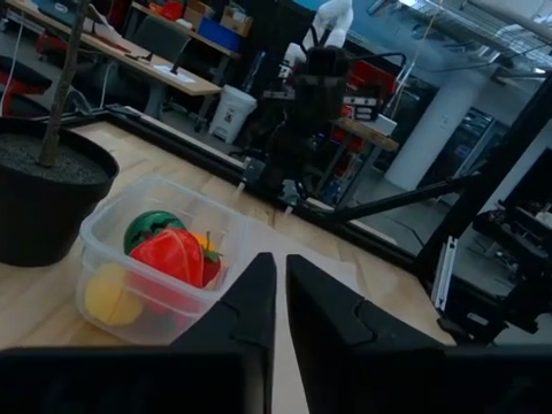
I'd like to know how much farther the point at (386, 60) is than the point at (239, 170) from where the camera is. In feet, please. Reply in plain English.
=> The range offset of the point at (386, 60) beyond the point at (239, 170) is 13.0 ft.
